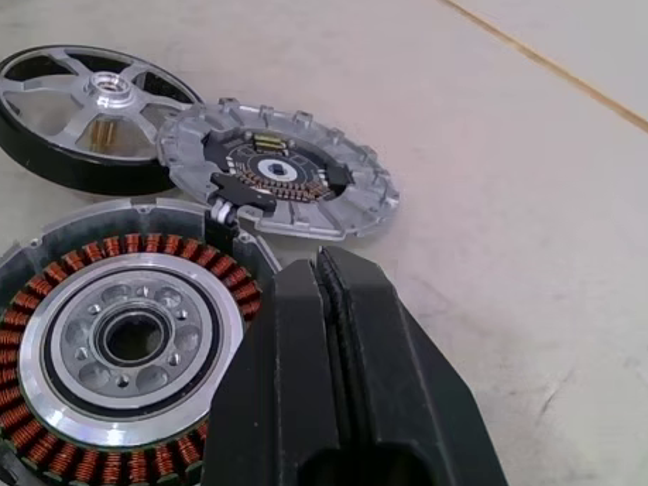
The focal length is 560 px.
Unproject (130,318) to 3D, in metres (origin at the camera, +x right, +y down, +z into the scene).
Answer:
(-0.053, 0.021, 0.147)

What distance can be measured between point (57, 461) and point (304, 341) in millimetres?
86

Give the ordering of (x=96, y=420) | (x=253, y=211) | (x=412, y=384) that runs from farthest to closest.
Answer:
(x=253, y=211) > (x=96, y=420) > (x=412, y=384)

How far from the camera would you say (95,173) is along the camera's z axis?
0.580 ft

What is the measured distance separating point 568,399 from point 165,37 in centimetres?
23.4

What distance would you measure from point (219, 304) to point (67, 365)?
42 mm

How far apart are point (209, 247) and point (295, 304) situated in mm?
97

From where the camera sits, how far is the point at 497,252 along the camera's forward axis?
22.0 cm

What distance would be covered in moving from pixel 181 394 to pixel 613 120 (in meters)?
0.254

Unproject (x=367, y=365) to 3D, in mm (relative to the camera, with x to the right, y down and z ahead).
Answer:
(5, 14, 64)

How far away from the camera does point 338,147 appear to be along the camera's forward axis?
0.732 ft

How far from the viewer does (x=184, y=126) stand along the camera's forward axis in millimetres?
192

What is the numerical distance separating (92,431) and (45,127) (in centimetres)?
11.3

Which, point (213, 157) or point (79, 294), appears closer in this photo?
point (79, 294)

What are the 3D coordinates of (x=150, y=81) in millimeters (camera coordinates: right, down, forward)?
(-72, -67, 222)

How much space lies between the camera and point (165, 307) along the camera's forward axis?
0.492 ft

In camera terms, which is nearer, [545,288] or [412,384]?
[412,384]

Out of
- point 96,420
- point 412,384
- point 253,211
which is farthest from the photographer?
point 253,211

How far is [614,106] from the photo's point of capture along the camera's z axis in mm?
296

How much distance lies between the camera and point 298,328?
0.069 m

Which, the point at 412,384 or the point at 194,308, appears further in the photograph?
the point at 194,308

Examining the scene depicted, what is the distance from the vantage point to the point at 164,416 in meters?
0.130

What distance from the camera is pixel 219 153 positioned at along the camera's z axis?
19.3 centimetres
